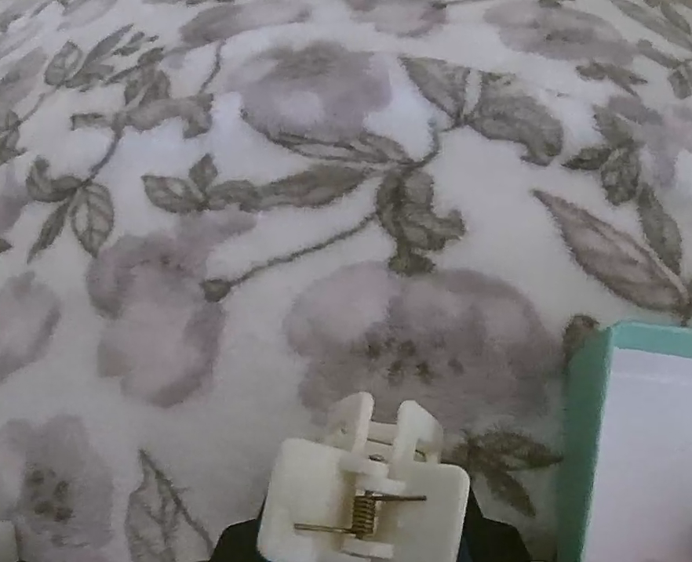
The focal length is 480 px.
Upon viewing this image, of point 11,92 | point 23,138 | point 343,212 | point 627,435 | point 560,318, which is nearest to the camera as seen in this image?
point 627,435

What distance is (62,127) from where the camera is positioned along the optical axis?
20.1 cm

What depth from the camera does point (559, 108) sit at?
159 millimetres

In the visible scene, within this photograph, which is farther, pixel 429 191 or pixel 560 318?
pixel 429 191

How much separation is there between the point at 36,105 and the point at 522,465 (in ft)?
0.927

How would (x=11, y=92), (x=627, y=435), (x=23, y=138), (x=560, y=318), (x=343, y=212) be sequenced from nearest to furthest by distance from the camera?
(x=627, y=435)
(x=560, y=318)
(x=343, y=212)
(x=23, y=138)
(x=11, y=92)

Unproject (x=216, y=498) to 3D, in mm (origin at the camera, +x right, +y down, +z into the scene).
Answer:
(-37, 59, 121)

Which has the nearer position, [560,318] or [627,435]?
[627,435]

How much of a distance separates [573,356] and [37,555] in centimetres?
17.9

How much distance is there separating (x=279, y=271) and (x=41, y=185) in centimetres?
11.9

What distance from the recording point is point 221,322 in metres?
0.145

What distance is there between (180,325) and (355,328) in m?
0.055

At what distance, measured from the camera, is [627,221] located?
15.2 centimetres

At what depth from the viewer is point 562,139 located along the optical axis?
161 millimetres

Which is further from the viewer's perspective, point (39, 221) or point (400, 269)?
point (39, 221)

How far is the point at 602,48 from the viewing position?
0.199m

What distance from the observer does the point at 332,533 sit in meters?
0.077

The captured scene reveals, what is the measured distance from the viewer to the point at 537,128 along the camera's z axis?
0.163 m

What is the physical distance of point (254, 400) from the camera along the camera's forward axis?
133 millimetres

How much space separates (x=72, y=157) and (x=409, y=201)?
139 mm

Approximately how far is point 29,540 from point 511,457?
0.506 feet

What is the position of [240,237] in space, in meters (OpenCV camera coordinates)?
(-0.035, -0.015, 0.158)

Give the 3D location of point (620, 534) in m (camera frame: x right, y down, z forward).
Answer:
(0.076, 0.067, 0.103)
